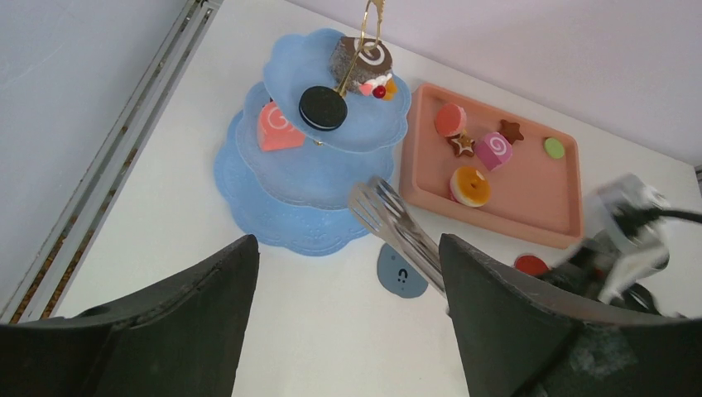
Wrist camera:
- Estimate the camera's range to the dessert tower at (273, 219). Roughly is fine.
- 50 cm
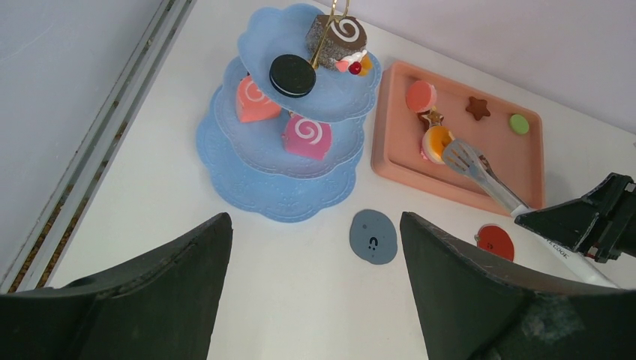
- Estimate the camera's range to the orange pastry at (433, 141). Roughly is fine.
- 55 cm
